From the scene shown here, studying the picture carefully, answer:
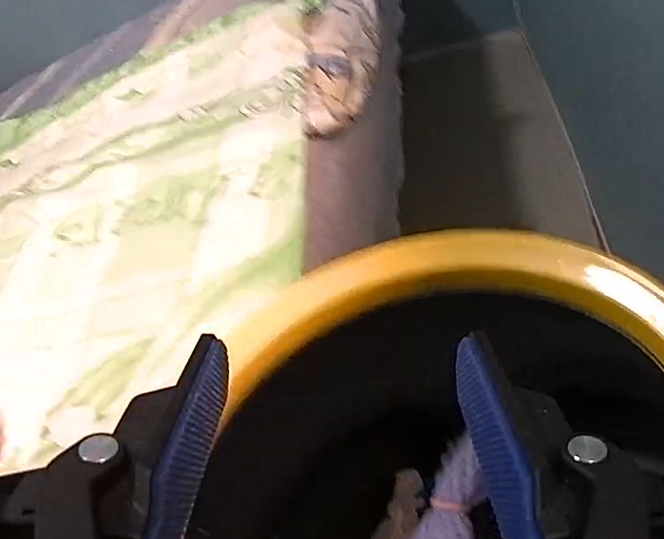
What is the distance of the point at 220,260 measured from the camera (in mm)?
455

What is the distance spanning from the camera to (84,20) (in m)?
1.672

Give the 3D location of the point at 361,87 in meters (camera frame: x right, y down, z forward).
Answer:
(0.038, -0.235, 0.671)

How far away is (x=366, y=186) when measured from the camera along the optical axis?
1.914ft

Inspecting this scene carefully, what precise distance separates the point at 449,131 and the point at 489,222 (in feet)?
1.203

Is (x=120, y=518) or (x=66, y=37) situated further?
(x=66, y=37)

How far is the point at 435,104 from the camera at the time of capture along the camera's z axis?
4.615 ft

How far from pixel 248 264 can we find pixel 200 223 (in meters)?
0.092

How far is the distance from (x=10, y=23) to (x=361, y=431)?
7.105 feet

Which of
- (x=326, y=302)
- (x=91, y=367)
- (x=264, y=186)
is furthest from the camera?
(x=264, y=186)

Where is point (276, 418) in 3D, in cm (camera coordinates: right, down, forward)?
(-3.0, 8.0, 27.8)

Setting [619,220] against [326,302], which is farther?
[619,220]

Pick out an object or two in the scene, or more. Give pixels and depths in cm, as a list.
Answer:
- narrow floor strip (485,137): 122.1 cm
- bin (520,251): 24.7 cm

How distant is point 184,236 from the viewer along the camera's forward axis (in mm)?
499

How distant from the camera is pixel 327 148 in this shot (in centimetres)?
55.1

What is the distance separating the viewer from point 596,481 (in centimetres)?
7.3

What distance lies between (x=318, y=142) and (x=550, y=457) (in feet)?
1.632

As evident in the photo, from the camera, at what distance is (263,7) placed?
0.858m
